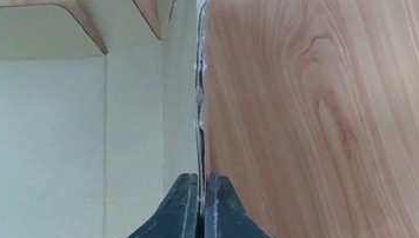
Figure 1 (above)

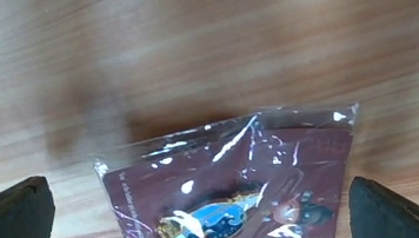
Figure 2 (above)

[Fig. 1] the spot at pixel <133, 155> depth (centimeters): 37.8
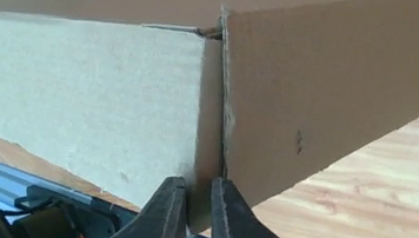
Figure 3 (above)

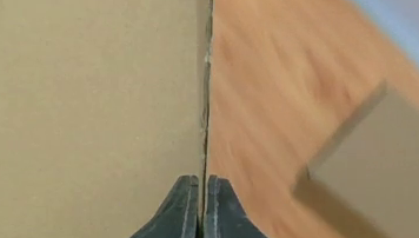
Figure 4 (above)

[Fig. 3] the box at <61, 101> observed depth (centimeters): 18.5
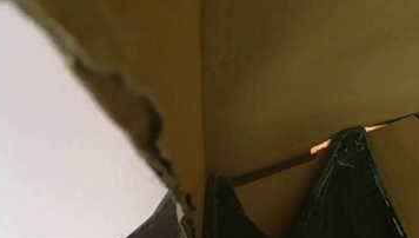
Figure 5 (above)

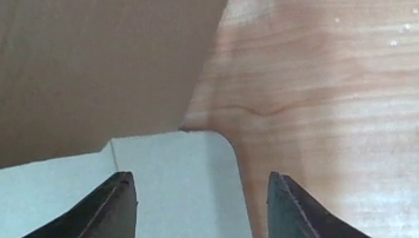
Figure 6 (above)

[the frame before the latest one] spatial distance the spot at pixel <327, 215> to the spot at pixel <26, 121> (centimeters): 60.5
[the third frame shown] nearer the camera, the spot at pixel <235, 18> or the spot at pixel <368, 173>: spot at pixel <235, 18>
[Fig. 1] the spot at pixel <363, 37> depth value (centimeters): 36.1
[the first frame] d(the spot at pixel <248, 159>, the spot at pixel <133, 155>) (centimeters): 8.6
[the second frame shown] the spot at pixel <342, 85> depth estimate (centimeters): 13.3
